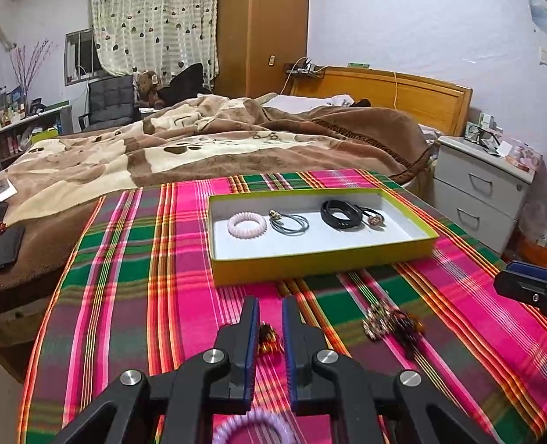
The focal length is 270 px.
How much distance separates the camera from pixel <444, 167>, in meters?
Around 0.863 meters
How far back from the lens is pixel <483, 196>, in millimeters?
Around 746 millimeters
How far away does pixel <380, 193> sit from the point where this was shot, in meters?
Around 0.424 meters
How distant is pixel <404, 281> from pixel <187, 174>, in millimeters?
Around 582 millimeters
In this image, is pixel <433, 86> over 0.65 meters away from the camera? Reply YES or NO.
YES
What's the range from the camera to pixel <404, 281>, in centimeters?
Around 27.5 centimeters
